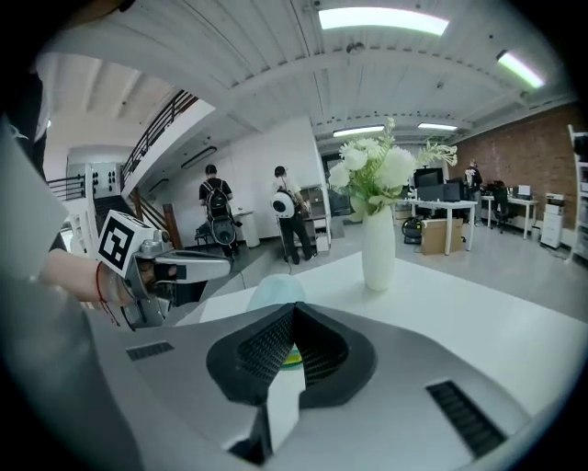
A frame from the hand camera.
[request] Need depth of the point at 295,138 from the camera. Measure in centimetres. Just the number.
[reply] 254.4
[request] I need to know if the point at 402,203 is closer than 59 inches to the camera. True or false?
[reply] False
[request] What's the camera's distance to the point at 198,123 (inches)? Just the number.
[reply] 64.8
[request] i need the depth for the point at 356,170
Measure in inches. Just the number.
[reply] 8.0
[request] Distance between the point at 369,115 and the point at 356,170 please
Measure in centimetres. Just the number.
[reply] 398.2
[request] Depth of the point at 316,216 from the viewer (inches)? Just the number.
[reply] 99.1
